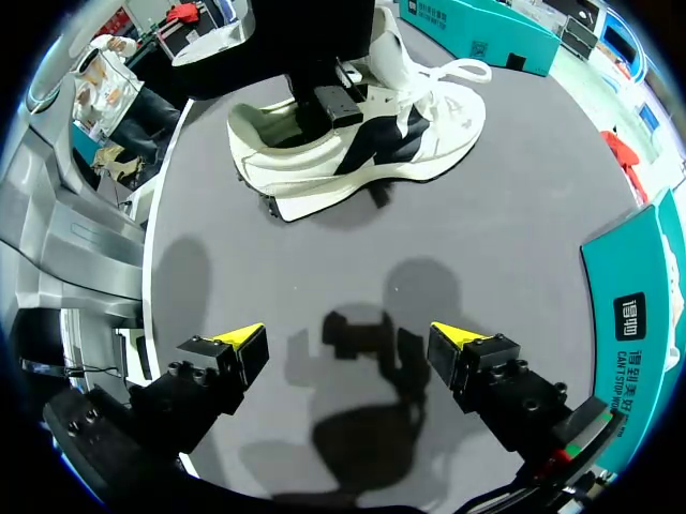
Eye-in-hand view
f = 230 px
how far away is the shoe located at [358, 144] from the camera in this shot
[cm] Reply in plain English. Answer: Estimated at 16.9 cm.
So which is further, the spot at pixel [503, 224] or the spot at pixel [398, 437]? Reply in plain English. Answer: That would be the spot at pixel [503, 224].
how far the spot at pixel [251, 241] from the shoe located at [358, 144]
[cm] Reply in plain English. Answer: Straight line: 16.0 cm.
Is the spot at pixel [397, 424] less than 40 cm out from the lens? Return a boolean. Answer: true
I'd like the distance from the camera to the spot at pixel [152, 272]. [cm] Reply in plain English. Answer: Roughly 26.2 cm from the viewpoint.
